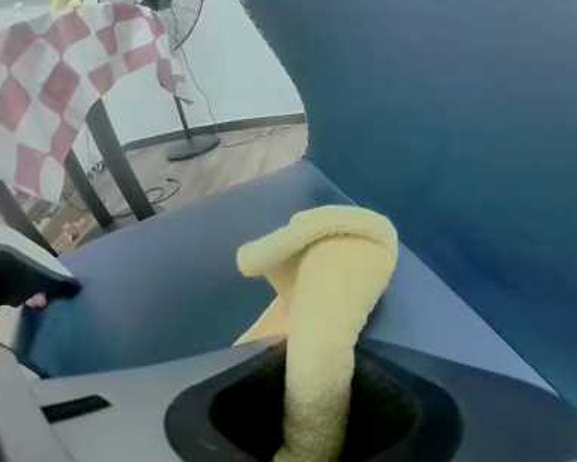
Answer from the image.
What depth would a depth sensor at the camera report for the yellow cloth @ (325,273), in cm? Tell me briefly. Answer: About 9.2 cm from the camera.
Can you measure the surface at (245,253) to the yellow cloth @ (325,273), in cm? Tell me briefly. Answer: Best guess: 3.8 cm.
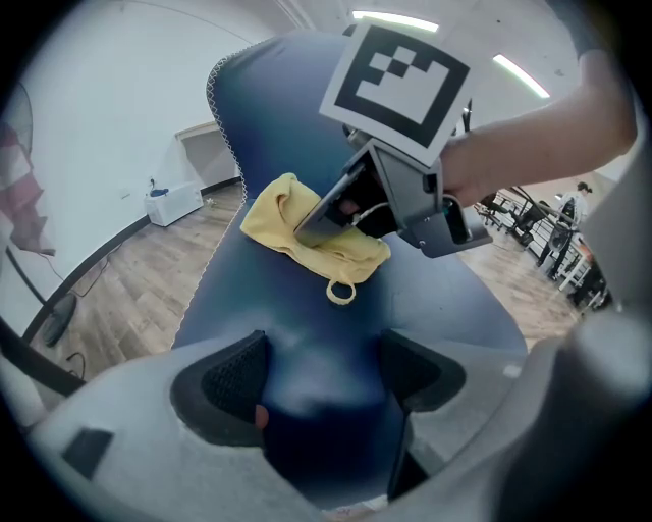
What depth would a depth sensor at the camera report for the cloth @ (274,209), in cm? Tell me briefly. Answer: About 15.5 cm from the camera.
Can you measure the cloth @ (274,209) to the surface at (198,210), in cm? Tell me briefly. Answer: Best guess: 165.6 cm.
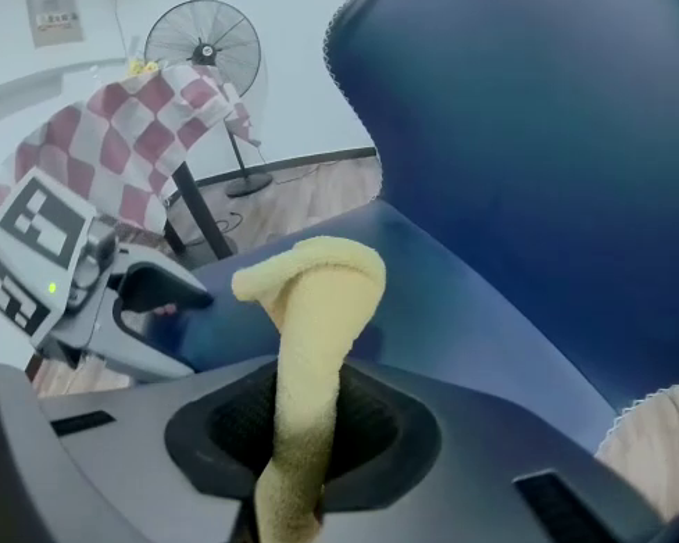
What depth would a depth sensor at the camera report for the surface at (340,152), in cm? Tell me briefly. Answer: About 168.8 cm from the camera.
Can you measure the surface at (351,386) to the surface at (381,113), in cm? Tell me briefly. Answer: Best guess: 26.6 cm.
